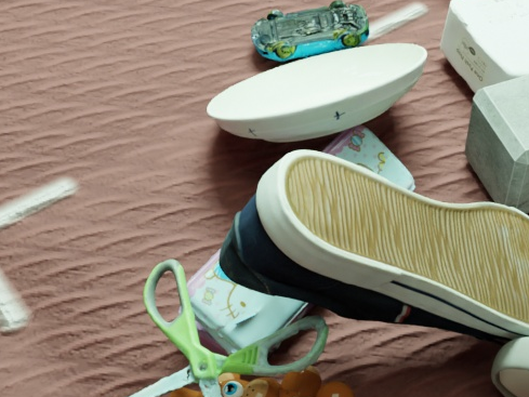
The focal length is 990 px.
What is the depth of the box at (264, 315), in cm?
74.9
